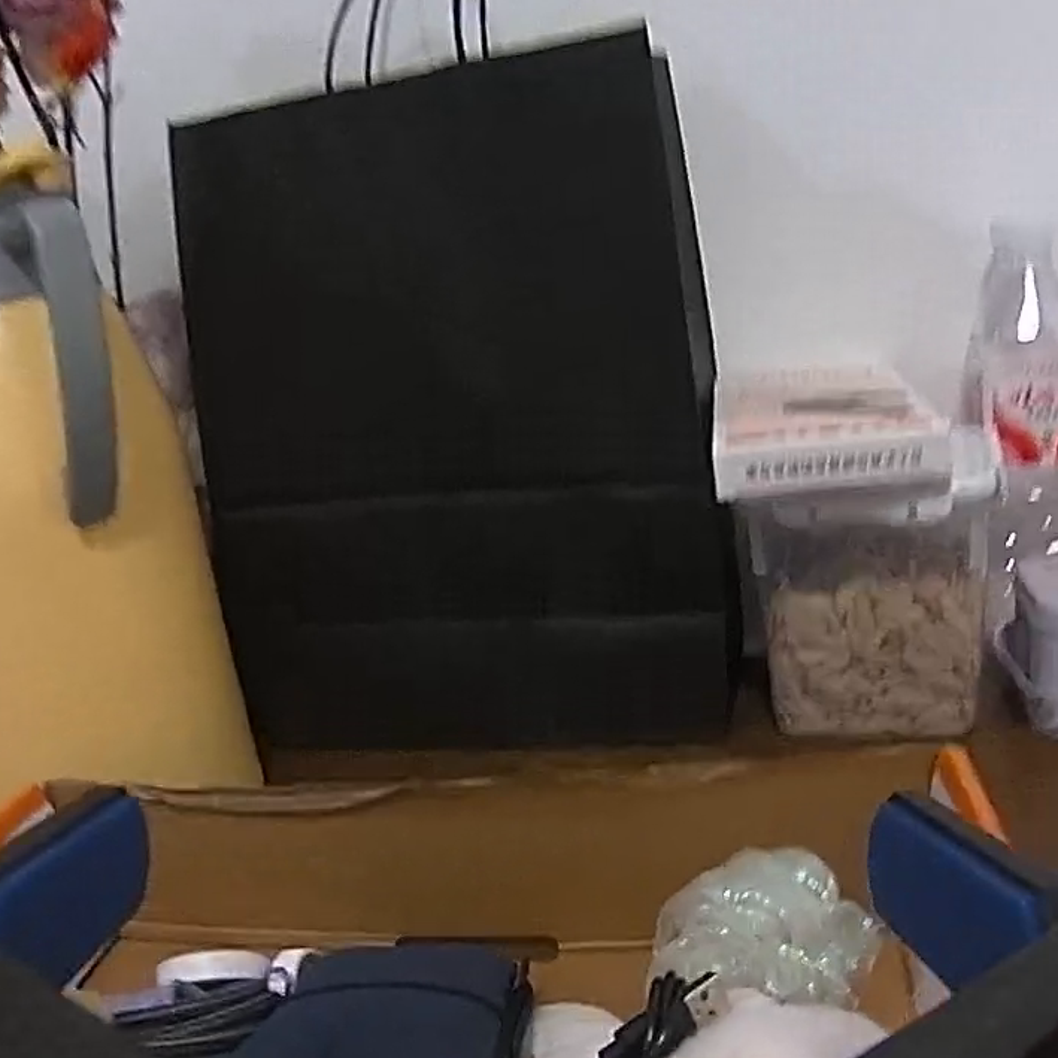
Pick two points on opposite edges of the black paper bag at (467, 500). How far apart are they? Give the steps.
True size ≈ 32.5 cm
Opposite edges: (420, 71), (495, 742)
Size in pixels = √((495 - 420)² + (742 - 71)²) = 675 px
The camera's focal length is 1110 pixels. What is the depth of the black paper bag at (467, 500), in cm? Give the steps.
Depth = focal length · true size / size in pixels = 1110 · 32.5 / 675 = 53.4 cm
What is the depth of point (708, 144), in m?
0.555
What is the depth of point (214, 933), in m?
0.396
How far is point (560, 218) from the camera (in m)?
0.472
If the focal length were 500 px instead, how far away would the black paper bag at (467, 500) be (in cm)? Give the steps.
Depth = focal length · true size / size in pixels = 500 · 32.5 / 675 = 24.1 cm
